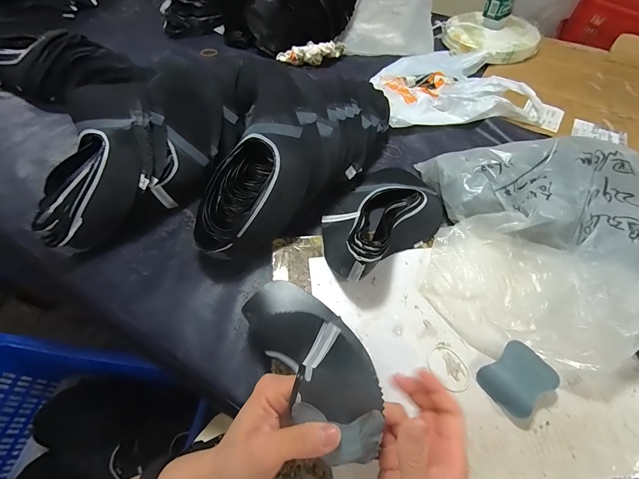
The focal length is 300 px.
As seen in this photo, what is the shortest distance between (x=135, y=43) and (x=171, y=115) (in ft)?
1.954

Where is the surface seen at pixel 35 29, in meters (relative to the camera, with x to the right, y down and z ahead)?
(-0.761, -0.565, 0.806)

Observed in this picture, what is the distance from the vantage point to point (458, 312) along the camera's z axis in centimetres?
39.7

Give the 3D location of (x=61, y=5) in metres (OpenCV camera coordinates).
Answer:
(-0.711, -0.644, 0.826)

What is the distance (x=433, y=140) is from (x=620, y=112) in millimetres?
446

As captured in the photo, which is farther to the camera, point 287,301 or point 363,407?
point 287,301

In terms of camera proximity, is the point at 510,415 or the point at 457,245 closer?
the point at 510,415

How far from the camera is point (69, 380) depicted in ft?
3.140

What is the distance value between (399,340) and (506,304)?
148 millimetres

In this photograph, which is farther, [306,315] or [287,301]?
[287,301]

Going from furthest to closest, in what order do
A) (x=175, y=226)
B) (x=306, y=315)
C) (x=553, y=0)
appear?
(x=553, y=0) > (x=175, y=226) > (x=306, y=315)

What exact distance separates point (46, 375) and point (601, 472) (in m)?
1.318

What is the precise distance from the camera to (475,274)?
1.362 ft

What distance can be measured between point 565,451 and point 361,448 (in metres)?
0.262

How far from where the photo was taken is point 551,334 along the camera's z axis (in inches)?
14.02

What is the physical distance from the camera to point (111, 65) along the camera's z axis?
65.5cm

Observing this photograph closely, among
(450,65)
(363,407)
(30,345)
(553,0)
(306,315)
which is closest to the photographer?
(363,407)

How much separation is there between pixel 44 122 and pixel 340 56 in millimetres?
701

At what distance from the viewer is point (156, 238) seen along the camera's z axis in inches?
18.99

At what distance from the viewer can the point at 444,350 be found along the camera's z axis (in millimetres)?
374

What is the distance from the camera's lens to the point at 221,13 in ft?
2.738

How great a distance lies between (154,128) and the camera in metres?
0.449

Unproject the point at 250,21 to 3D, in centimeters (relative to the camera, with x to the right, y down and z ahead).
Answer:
(-17.5, -55.2, 76.1)
